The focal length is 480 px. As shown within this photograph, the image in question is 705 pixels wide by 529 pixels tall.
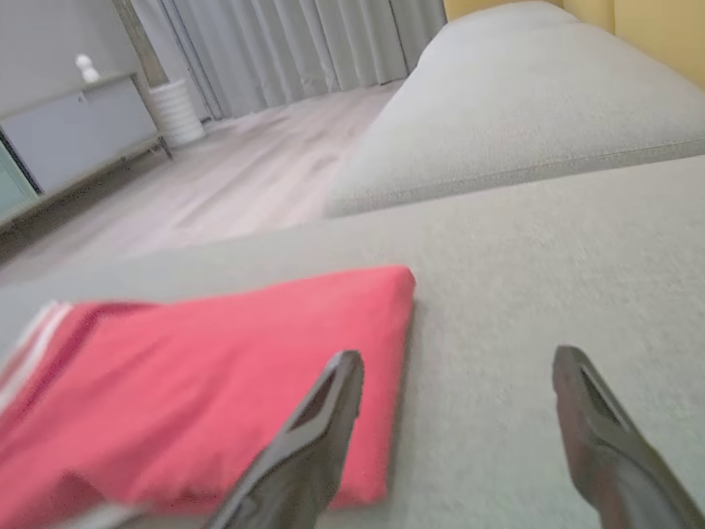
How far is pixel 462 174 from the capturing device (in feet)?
1.919

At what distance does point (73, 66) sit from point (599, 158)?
3.183 metres

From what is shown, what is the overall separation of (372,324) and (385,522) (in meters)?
0.089

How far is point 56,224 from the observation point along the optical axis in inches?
99.04

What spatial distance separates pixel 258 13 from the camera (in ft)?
12.013

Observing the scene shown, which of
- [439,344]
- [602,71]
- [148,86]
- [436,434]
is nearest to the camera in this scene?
[436,434]

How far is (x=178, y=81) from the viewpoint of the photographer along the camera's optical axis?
3.341 m

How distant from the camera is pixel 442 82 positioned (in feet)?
3.141

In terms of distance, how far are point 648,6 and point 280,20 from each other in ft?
10.132

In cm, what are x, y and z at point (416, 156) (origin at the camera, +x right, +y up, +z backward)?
(8.6, 14.1, -64.3)

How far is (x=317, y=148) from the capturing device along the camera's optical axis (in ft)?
7.903

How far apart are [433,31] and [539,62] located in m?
2.787

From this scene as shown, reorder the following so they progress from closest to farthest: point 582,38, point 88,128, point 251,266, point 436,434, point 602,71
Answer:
point 436,434 < point 251,266 < point 602,71 < point 582,38 < point 88,128

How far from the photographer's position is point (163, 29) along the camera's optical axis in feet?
12.534

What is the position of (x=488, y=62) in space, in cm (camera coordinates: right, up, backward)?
(28.5, 42.1, -101.3)

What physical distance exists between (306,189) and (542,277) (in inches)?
66.48

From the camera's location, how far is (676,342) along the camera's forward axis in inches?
7.31

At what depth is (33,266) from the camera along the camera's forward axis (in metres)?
2.034

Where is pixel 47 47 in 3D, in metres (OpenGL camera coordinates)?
(-1.535, 1.097, -2.901)

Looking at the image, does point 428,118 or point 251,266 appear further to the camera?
point 428,118

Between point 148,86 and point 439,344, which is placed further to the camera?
point 148,86

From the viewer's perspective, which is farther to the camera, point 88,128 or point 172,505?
point 88,128

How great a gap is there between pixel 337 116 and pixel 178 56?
1589 mm
